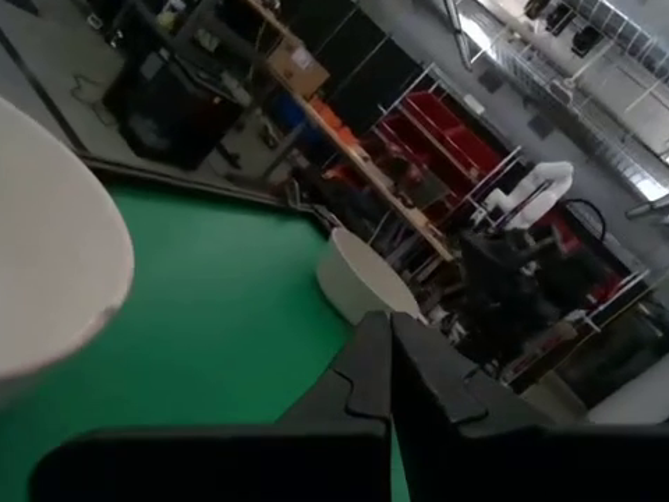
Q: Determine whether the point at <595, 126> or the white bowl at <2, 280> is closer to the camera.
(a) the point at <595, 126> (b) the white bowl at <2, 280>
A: b
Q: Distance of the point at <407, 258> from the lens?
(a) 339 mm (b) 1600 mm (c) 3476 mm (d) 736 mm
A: c
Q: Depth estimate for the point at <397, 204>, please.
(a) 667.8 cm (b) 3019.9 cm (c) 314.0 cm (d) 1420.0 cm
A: c
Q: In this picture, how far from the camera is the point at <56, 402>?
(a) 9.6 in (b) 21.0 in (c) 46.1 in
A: a
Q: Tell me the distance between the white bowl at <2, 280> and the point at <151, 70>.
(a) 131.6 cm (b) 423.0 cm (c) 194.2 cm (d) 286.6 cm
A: d
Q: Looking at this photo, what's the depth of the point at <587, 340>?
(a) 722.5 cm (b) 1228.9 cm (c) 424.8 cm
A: c
